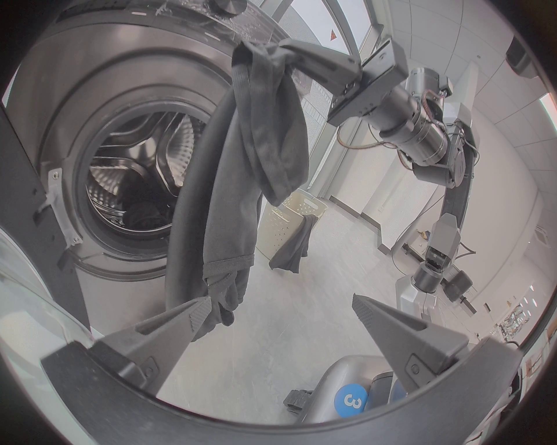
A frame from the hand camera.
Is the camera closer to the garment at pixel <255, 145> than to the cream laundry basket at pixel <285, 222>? yep
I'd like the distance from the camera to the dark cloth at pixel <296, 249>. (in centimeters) Depth: 72.7 cm.
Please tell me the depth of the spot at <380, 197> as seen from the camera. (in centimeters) That's 221.1 cm.
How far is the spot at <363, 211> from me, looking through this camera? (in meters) I'd say 2.423 m.
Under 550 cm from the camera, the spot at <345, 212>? yep
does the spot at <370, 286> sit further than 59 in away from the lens nope
